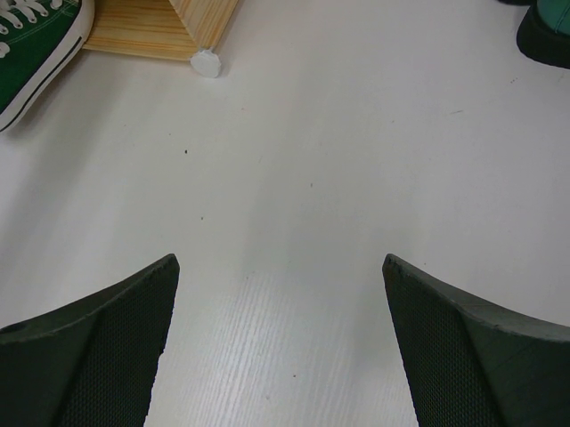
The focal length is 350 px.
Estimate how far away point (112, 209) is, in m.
0.393
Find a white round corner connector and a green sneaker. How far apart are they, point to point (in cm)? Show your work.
White round corner connector: at (207, 62), depth ≈ 41.0 cm
Green sneaker: at (44, 33), depth ≈ 41.1 cm
Offset across the image ≈ 19.8 cm
Depth offset = 41.1 - 41.0 = 0.1 cm
Total distance = sqrt(offset across the image^2 + depth offset^2) = sqrt(19.8^2 + 0.1^2) = 19.8 cm
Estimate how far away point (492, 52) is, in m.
0.356
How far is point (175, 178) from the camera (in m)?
0.389
